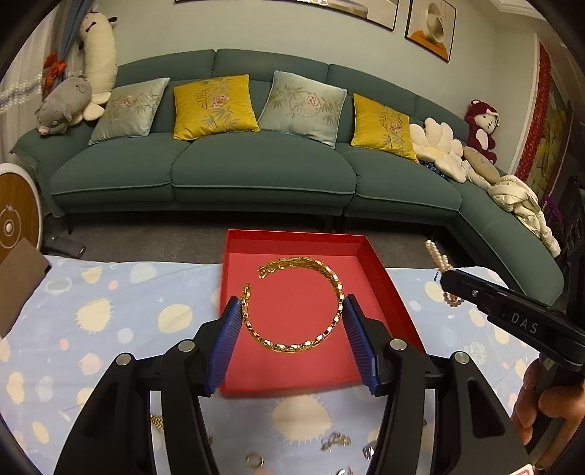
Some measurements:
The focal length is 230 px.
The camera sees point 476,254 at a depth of 34.9 inches.
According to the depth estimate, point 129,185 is 25.4 inches from the camera.
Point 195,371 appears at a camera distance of 2.4 inches.
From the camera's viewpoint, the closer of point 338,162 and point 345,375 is point 345,375.
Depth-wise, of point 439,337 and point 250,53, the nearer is point 439,337.
